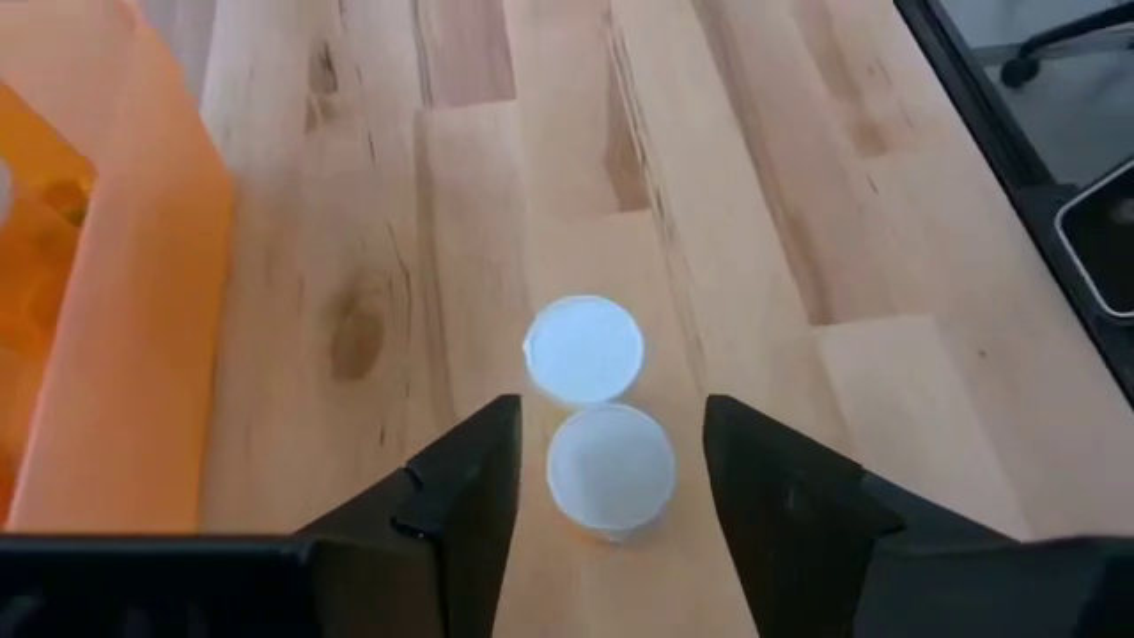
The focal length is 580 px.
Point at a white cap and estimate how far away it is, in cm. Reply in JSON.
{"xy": [585, 344], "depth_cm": 12.8}
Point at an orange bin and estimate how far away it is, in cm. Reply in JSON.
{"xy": [103, 404], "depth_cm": 13.4}
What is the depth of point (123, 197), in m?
0.15
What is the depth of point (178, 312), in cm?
17.1
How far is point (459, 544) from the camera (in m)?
0.07
